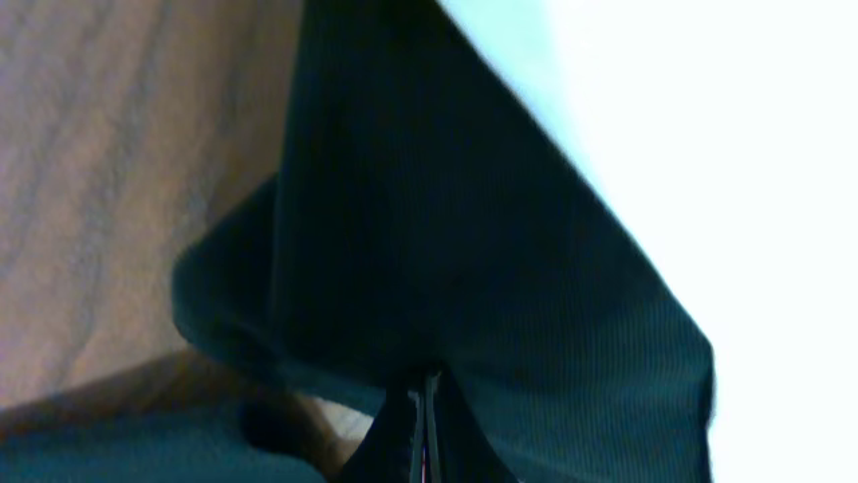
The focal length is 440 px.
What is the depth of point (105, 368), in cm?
11.3
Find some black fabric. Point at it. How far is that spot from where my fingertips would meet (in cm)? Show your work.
Where the fingertips would meet: at (424, 399), depth ≈ 9.5 cm
Black fabric: at (431, 247), depth ≈ 9.3 cm
Ahead = object depth - fingertip depth = 9.3 - 9.5 = -0.2 cm
Right of the fingertips ≈ 0.1 cm
Down from the fingertips ≈ -3.3 cm
Straight-line distance = √(ahead² + right² + down²) = √((-0.2)² + 0.1² + (-3.3)²) = 3.3 cm
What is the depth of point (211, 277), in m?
0.10
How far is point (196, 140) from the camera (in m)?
0.09
